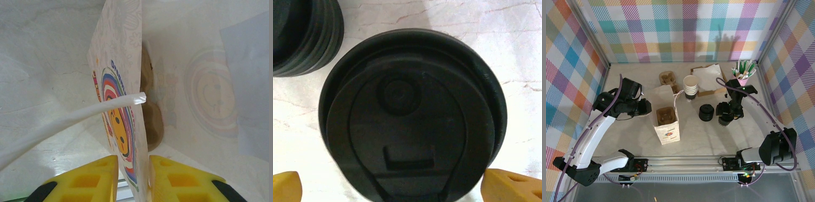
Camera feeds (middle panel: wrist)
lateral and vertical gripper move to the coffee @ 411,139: Right by 0.8 centimeters / up by 2.3 centimeters.
